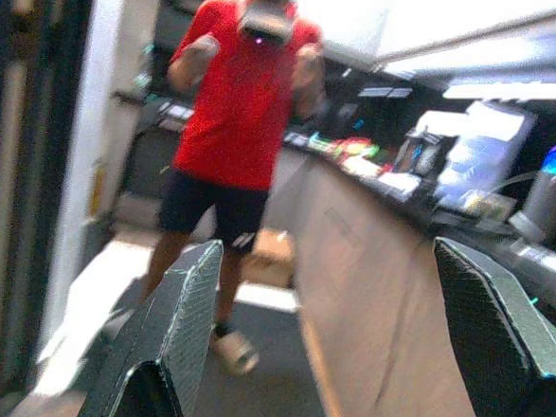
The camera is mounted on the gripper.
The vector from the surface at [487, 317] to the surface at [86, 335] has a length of 1.40 meters.
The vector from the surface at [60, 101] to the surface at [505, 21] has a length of 1.32 meters.
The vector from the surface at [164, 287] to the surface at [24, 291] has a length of 1.03 meters.
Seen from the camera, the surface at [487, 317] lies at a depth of 0.08 meters.
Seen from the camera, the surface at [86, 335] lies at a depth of 1.25 meters.
